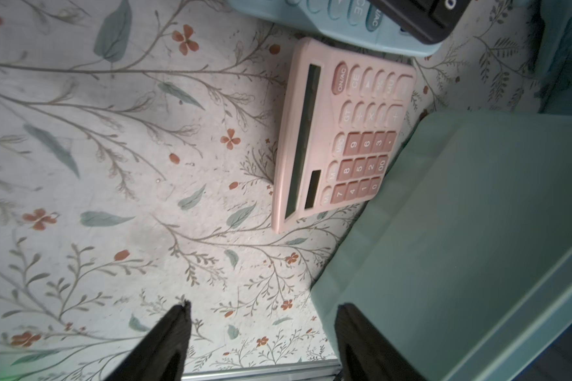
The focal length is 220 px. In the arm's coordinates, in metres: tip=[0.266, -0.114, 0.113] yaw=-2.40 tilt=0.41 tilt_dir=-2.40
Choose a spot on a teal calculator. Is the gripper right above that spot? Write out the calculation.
Teal calculator: at (343, 17)
Where the gripper would land: (210, 202)
Offset right in the image ≈ 0.089 m
Offset up in the image ≈ 0.116 m
Image right, in the arm's axes = (cos(yaw), sin(yaw)) = (cos(-2.40), sin(-2.40)) = (-0.737, -0.675)
Image up, in the arm's axes = (-sin(yaw), cos(yaw)) = (0.675, -0.737)
Move = offset right × image right + offset up × image up = 0.089 × (-0.737, -0.675) + 0.116 × (0.675, -0.737) = (0.013, -0.146) m
Target = tip + move = (0.266, -0.114) + (0.013, -0.146) = (0.279, -0.260) m
Length of the move = √(0.013² + (-0.146)²) = 0.147 m
Lined up (within 0.02 m)? 0.147 ≥ 0.02, so no
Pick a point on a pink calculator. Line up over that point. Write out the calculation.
Pink calculator: at (348, 97)
Where the gripper would land: (210, 202)
Offset right in the image ≈ 0.100 m
Offset up in the image ≈ 0.074 m
Image right, in the arm's axes = (cos(yaw), sin(yaw)) = (cos(-2.40), sin(-2.40)) = (-0.737, -0.675)
Image up, in the arm's axes = (-sin(yaw), cos(yaw)) = (0.675, -0.737)
Move = offset right × image right + offset up × image up = 0.100 × (-0.737, -0.675) + 0.074 × (0.675, -0.737) = (-0.024, -0.122) m
Target = tip + move = (0.266, -0.114) + (-0.024, -0.122) = (0.242, -0.236) m
Length of the move = √((-0.024)² + (-0.122)²) = 0.124 m
Lined up already (within 0.02 m)? 0.124 ≥ 0.02, so no
